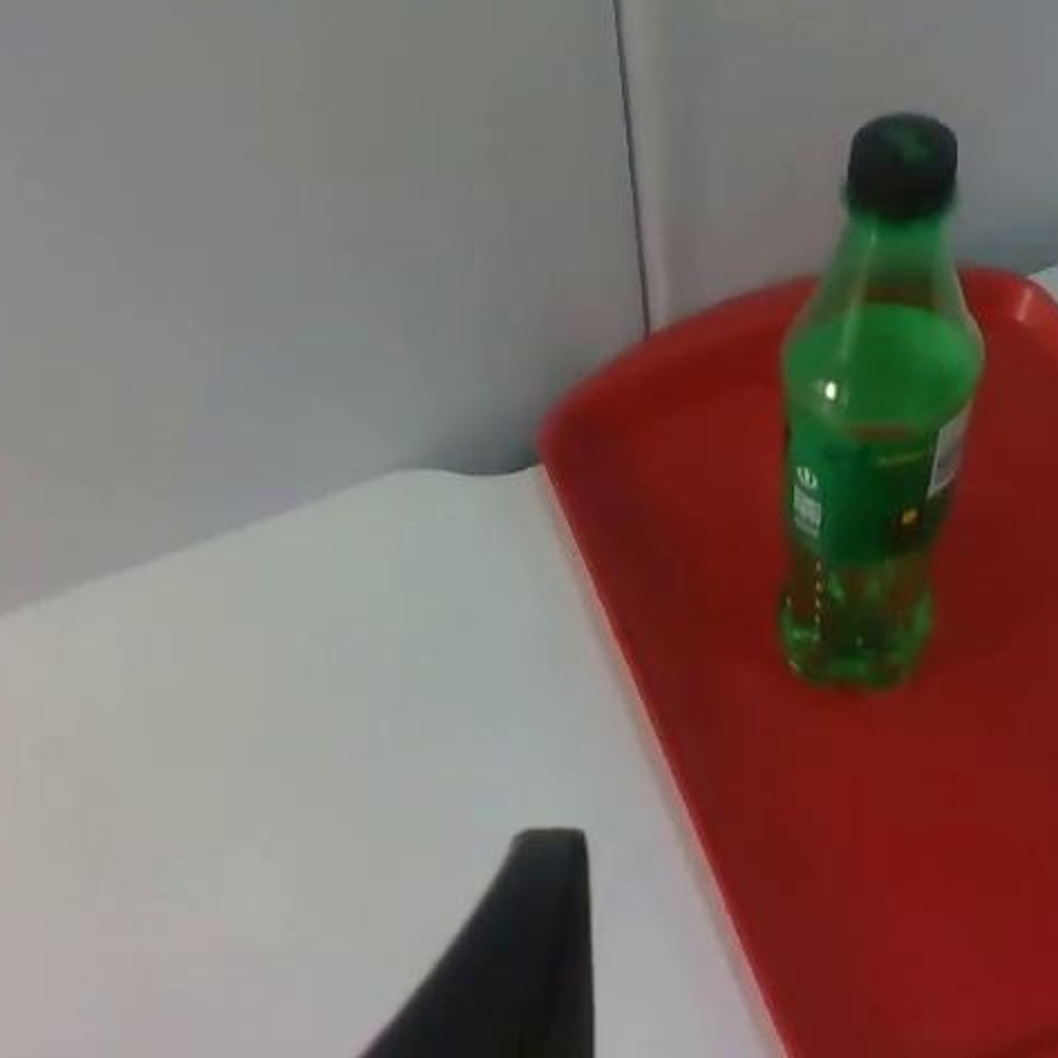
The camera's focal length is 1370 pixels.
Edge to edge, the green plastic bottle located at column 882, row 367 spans six centimetres.
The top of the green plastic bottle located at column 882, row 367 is twenty-four centimetres above the tabletop.
